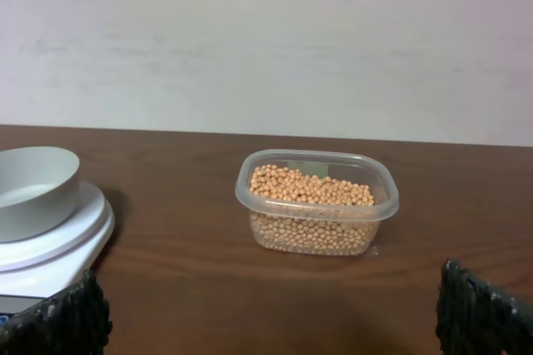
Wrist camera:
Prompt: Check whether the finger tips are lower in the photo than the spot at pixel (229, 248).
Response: yes

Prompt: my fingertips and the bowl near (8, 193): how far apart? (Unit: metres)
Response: 0.383

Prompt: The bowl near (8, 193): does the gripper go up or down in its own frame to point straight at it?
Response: down

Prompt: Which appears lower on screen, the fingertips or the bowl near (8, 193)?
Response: the fingertips

